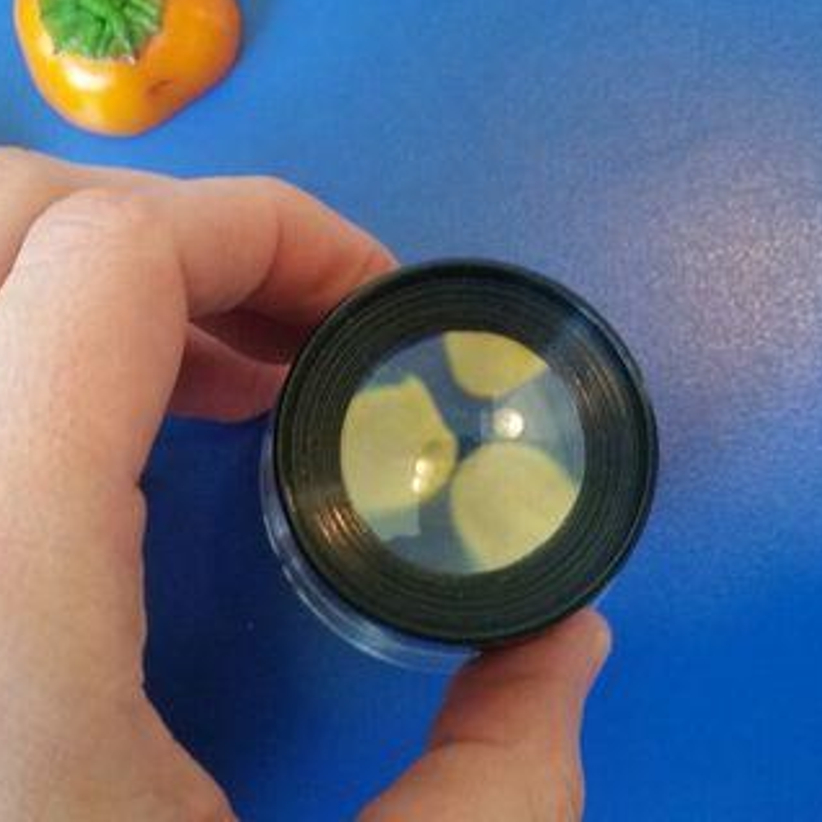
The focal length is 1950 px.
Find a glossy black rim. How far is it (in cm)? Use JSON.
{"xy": [595, 409], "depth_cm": 21.5}
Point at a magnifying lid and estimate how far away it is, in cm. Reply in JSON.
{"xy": [458, 463], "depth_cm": 22.2}
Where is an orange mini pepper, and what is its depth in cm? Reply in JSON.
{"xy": [125, 27], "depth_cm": 28.6}
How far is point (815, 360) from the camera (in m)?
0.286
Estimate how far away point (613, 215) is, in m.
0.292
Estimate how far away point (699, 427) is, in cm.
28.4
